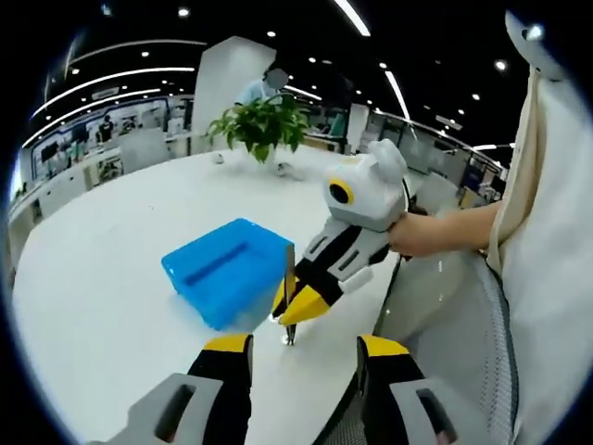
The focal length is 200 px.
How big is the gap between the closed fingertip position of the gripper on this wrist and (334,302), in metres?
0.064

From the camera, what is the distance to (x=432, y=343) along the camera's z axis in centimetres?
19.8

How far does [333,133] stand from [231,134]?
1278 millimetres

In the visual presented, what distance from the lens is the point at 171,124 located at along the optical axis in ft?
6.747

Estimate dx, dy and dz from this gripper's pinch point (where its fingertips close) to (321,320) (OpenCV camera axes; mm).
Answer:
(15, 48, 135)

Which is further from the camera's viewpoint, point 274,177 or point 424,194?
point 424,194

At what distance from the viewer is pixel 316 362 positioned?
7.78 inches

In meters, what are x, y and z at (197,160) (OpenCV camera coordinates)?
(-0.568, -0.419, 0.835)

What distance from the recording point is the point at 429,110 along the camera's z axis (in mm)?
3375

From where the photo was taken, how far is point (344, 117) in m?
1.535

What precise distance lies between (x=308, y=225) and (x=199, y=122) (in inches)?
124.40

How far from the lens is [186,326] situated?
0.647ft

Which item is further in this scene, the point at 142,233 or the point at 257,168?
the point at 257,168

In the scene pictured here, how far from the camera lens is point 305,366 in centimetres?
19.1

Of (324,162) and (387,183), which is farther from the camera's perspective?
(324,162)

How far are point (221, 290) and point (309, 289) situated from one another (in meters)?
0.150

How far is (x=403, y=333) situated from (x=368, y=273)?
16.9cm

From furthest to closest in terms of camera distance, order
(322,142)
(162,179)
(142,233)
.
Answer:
(322,142) > (162,179) > (142,233)

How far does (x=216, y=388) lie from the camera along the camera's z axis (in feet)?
0.172

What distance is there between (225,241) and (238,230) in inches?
1.25

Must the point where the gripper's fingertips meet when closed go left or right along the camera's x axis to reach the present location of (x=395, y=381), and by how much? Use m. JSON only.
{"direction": "right", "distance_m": 0.031}

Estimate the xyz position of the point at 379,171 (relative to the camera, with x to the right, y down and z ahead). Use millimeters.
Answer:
(64, -63, 159)

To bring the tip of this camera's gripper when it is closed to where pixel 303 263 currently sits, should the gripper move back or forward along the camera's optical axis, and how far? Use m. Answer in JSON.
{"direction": "forward", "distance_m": 0.091}

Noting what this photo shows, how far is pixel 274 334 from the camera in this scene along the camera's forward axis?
221 mm

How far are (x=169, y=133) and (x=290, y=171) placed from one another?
2821 millimetres

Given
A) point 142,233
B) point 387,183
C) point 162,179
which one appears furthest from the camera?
point 162,179

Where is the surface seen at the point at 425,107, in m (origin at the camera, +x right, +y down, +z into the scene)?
(2.916, -3.332, 3.318)
